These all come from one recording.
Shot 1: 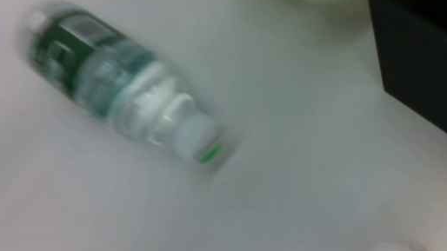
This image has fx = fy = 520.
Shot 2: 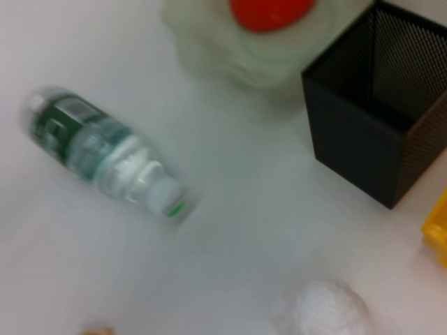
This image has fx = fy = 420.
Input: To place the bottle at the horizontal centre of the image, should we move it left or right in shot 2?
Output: right
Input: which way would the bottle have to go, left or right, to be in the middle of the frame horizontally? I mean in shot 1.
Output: right
